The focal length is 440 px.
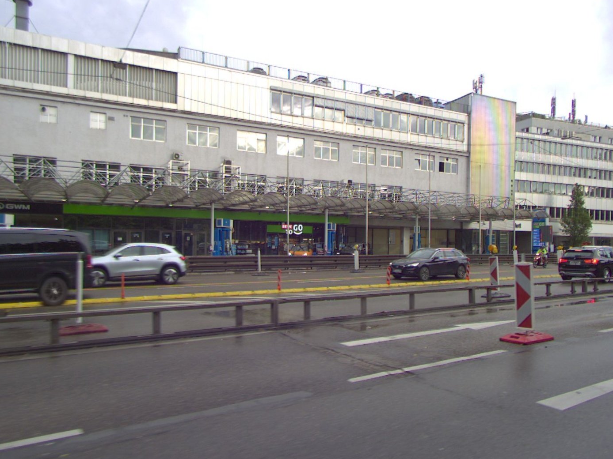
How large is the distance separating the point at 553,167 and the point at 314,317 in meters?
77.8

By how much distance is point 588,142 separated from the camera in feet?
254

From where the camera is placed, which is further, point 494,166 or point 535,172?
point 535,172

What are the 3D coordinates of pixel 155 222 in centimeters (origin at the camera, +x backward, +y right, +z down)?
(-3645, -1291, -55)

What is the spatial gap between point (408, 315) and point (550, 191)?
68312mm

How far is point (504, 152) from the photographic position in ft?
187

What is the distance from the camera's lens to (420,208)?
1507 inches

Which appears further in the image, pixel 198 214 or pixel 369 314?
pixel 198 214

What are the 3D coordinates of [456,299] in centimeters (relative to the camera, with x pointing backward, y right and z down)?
(-1247, 419, 189)

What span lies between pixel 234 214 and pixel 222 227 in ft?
22.4

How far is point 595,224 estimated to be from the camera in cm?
7253

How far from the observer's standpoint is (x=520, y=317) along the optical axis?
24.5 feet

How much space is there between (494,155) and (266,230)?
32.1 meters

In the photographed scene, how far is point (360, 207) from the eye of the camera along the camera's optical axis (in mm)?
37977

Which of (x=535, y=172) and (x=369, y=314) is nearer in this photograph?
(x=369, y=314)

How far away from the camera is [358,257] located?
30.4 metres

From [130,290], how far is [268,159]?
29507mm

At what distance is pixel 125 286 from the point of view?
14.5m

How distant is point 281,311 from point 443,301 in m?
4.31

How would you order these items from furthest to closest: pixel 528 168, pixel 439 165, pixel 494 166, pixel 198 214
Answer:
pixel 528 168
pixel 439 165
pixel 494 166
pixel 198 214

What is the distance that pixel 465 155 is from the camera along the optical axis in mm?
54106

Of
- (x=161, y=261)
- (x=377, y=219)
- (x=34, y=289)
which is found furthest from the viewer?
(x=377, y=219)

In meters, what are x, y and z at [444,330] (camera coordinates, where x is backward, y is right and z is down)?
(-7.77, 2.42, 1.71)
